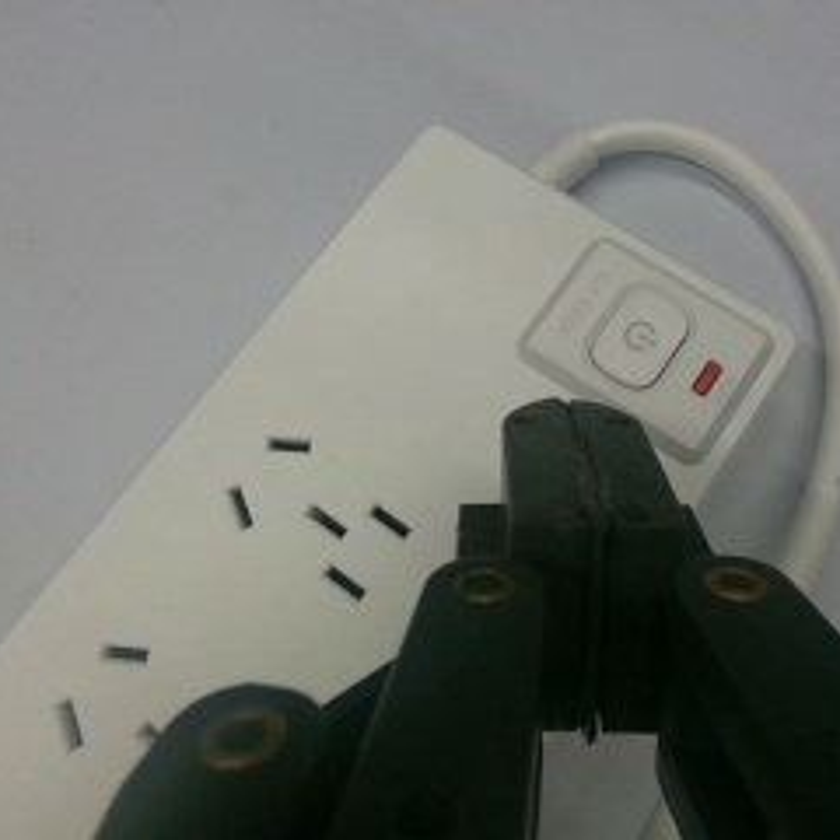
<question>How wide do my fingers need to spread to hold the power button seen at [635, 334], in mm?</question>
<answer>13 millimetres</answer>
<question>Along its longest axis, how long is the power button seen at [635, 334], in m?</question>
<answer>0.018 metres</answer>
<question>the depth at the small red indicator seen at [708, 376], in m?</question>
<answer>0.134 metres</answer>
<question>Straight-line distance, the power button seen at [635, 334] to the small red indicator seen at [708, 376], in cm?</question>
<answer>1.5 centimetres</answer>
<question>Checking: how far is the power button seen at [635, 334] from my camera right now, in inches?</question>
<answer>5.4 inches</answer>
